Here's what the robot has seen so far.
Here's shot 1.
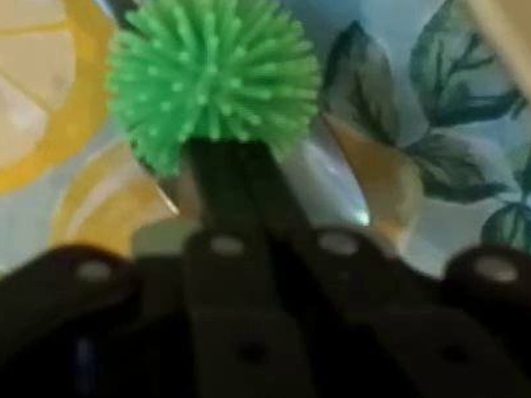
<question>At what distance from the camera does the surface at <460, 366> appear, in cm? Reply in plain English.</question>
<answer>The camera's distance to the surface at <460, 366> comes out to 10.3 centimetres.</answer>
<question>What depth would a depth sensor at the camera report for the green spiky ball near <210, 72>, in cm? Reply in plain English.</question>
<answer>The green spiky ball near <210, 72> sits 17.1 centimetres from the camera.</answer>
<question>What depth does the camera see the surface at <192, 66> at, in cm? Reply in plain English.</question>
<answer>The scene depth at the surface at <192, 66> is 17.1 centimetres.</answer>
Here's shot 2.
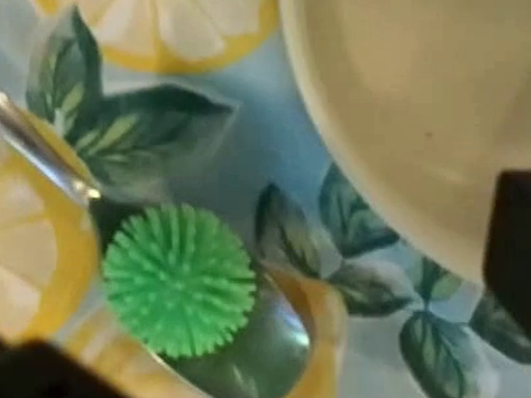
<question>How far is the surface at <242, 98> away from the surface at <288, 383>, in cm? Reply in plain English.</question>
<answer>The direct distance between the surface at <242, 98> and the surface at <288, 383> works out to 7.9 centimetres.</answer>
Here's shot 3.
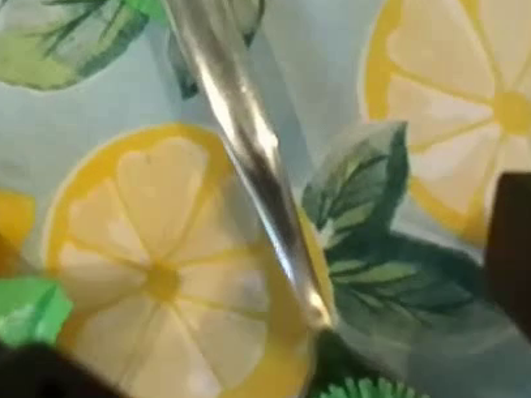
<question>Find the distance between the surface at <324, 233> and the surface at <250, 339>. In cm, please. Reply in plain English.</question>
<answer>Measured in 3D, the distance from the surface at <324, 233> to the surface at <250, 339> is 3.3 centimetres.</answer>
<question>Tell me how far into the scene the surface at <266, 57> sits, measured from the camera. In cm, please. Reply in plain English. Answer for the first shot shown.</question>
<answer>The z-distance from the camera to the surface at <266, 57> is 17.5 centimetres.</answer>
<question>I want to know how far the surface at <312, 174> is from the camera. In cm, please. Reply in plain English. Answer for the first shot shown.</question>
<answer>From where the picture was taken, the surface at <312, 174> is about 20.8 centimetres away.</answer>
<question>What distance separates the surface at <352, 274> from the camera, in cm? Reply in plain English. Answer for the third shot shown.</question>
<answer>The camera sees the surface at <352, 274> at a depth of 25.5 centimetres.</answer>
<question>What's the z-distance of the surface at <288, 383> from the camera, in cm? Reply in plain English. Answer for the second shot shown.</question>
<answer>The depth of the surface at <288, 383> is 26.7 centimetres.</answer>
